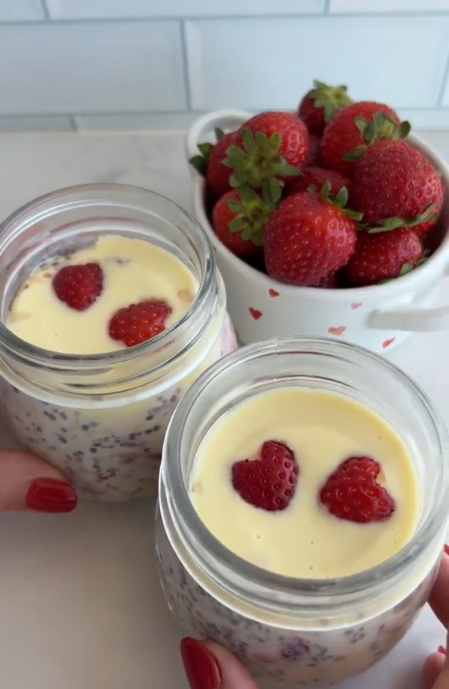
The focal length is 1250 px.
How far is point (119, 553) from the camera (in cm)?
44.6
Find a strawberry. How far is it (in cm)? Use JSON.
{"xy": [309, 237], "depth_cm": 43.7}
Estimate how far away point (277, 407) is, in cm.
41.2
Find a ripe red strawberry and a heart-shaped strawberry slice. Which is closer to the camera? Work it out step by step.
Ripe red strawberry: at (396, 187), depth ≈ 44.8 cm
Heart-shaped strawberry slice: at (357, 492), depth ≈ 38.4 cm
Comparison: 38.4 < 44.8
Answer: heart-shaped strawberry slice
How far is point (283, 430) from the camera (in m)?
0.407
